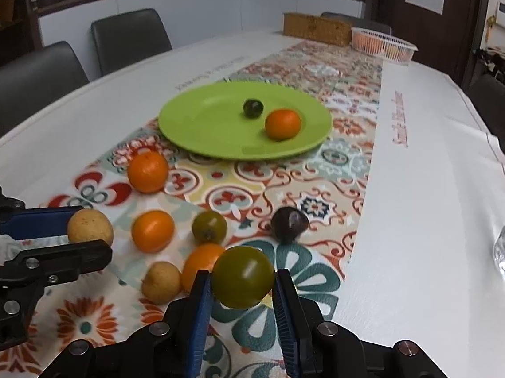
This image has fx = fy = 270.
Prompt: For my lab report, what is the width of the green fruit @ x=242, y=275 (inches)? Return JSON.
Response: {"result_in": 1.1}

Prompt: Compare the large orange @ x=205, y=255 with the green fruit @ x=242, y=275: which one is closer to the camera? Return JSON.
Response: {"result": "green fruit"}

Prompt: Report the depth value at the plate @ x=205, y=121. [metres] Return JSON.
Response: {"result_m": 0.342}

